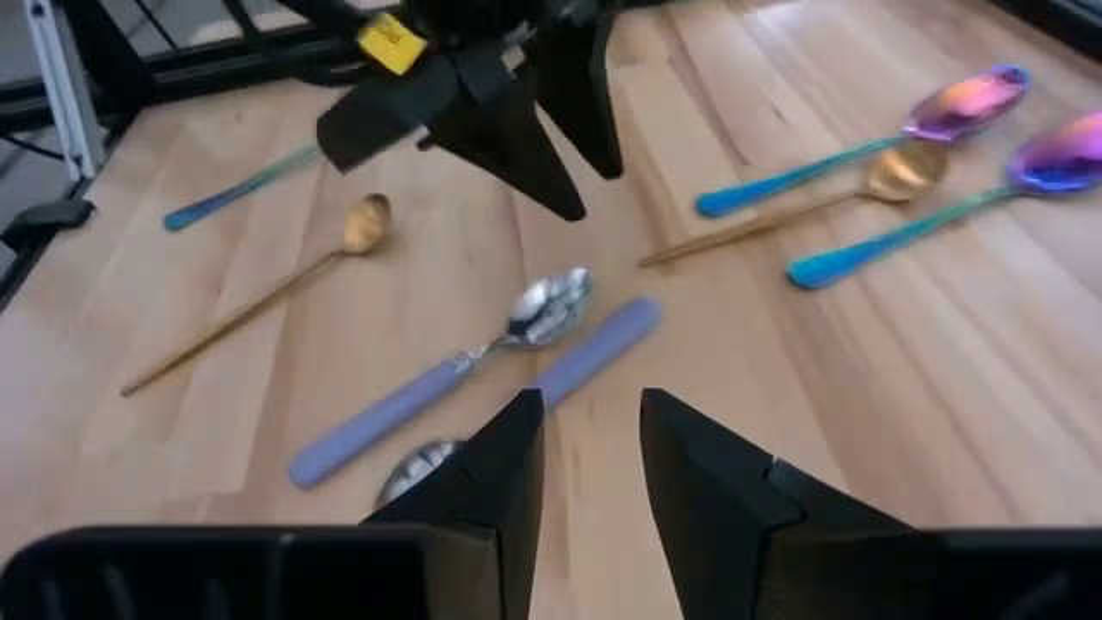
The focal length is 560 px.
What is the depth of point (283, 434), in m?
0.266
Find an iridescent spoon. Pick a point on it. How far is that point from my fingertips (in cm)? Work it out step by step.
Where the fingertips would meet: pixel (601, 408), depth ≈ 10.9 cm
Iridescent spoon: pixel (961, 109), depth ≈ 31.4 cm
Ahead = object depth − fingertip depth = 31.4 − 10.9 = 20.5 cm
Right of the fingertips ≈ 22.5 cm
Down from the fingertips ≈ -13.4 cm
Straight-line distance = √(ahead² + right² + down²) = √(20.5² + 22.5² + (-13.4)²) = 33.3 cm
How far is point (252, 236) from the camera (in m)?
0.371
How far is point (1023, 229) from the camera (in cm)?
28.4
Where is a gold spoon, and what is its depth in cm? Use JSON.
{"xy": [369, 216], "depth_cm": 33.7}
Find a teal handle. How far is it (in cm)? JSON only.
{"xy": [823, 267], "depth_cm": 28.3}
